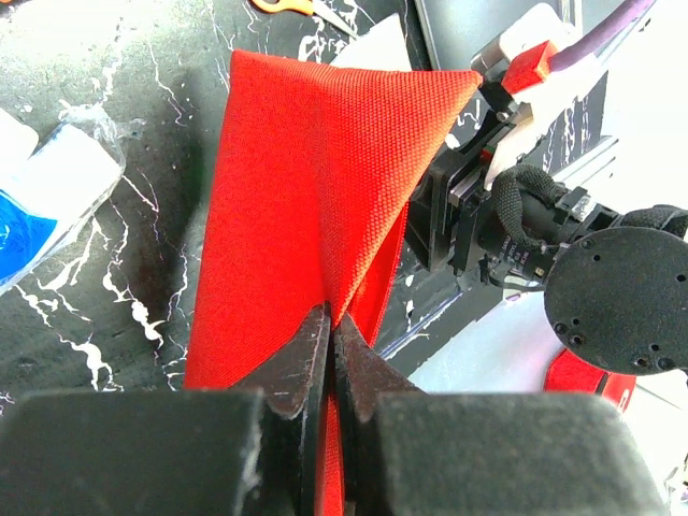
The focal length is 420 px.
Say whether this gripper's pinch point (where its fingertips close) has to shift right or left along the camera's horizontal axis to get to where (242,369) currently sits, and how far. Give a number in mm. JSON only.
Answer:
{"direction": "left", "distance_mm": 36}

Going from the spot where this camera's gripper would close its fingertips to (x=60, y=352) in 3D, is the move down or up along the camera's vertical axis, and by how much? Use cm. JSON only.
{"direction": "down", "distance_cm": 3.0}

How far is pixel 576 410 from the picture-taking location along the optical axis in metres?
0.032

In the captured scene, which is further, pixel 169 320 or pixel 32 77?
pixel 169 320

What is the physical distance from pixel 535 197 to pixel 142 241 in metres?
0.224

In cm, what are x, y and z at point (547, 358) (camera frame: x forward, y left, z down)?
(77.1, -39.0, 18.0)

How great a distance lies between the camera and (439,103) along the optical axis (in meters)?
0.126

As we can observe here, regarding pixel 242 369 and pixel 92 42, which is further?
pixel 92 42

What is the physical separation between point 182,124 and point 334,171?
139 millimetres

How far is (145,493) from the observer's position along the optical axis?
0.094 ft

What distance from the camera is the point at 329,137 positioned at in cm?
13.5

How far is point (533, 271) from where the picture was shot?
0.796 feet

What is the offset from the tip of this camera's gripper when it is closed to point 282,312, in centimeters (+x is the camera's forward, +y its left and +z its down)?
(0.7, 1.8, 0.0)

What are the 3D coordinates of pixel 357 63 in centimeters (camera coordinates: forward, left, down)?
(29.5, -1.5, -13.9)

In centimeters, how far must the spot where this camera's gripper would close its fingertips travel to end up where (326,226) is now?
3.3

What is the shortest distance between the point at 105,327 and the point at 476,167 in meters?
0.228

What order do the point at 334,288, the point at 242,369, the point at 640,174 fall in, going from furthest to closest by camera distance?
1. the point at 640,174
2. the point at 242,369
3. the point at 334,288

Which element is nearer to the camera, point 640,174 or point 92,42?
point 92,42

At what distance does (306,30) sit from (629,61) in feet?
1.917

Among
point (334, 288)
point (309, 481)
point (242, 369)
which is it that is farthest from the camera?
point (242, 369)

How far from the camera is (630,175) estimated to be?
2.258 feet

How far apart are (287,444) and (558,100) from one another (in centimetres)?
19.9

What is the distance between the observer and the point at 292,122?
0.151m

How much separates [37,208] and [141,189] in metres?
0.061

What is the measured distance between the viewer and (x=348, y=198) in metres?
0.129

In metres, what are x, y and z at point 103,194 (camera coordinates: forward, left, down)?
(0.192, 0.106, -0.031)

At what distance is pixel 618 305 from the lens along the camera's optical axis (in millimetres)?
156
